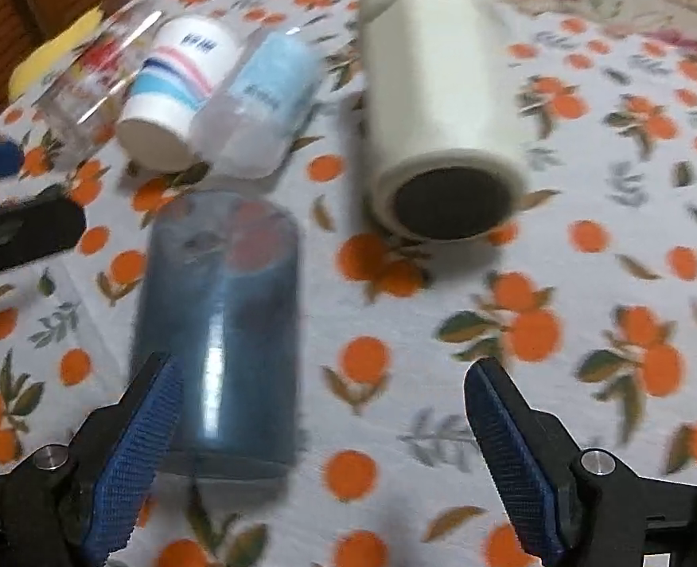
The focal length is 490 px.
farthest of the spot at 452,510 and the spot at 664,138: the spot at 664,138
depth gap the spot at 347,365 vs the spot at 159,389: 4 inches
the spot at 622,200 distance from lens: 9 inches
